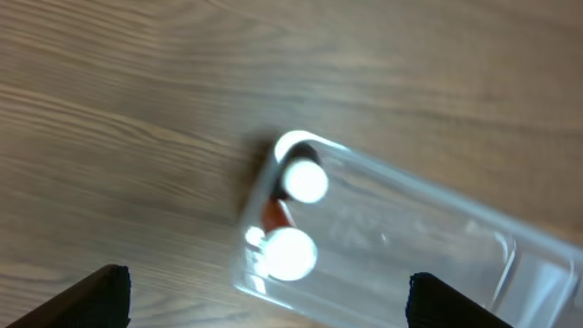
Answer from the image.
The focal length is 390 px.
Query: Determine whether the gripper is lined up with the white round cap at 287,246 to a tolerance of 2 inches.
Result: no
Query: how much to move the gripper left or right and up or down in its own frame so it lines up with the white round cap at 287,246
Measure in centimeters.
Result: right 1.3 and down 9.0
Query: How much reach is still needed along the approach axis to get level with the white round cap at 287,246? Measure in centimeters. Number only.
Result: 12.3
